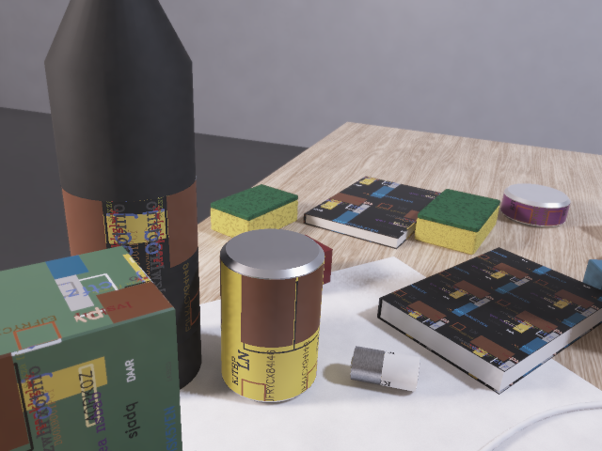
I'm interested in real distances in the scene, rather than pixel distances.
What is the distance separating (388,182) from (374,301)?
32.3 cm

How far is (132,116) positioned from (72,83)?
36mm

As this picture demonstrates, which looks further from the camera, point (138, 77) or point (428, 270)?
point (428, 270)

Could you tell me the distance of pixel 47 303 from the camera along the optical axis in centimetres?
21.3

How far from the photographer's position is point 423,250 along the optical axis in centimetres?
65.9

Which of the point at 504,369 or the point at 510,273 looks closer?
the point at 504,369

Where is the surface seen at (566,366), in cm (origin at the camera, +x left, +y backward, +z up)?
(-22.1, -46.6, -11.8)

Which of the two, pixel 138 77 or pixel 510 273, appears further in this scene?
pixel 510 273

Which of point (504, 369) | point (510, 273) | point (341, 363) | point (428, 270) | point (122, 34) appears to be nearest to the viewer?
point (122, 34)

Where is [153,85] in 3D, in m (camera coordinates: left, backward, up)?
(0.085, -0.323, 0.081)

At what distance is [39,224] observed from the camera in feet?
8.439

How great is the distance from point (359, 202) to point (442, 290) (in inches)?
9.87

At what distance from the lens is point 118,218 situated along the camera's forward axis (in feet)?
1.133

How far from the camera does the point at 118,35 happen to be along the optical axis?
0.313 meters

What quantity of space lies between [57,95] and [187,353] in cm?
20.1

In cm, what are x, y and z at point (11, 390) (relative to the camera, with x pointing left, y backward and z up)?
(9.8, -19.0, -5.6)

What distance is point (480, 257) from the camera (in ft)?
1.950

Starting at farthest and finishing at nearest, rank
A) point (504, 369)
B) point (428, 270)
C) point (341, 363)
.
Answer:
1. point (428, 270)
2. point (341, 363)
3. point (504, 369)

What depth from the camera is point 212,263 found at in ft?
1.984

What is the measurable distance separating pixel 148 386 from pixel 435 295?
35.0 cm

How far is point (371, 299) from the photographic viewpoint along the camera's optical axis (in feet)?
1.803

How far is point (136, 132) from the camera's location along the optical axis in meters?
0.328

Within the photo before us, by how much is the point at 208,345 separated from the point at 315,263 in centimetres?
14.6
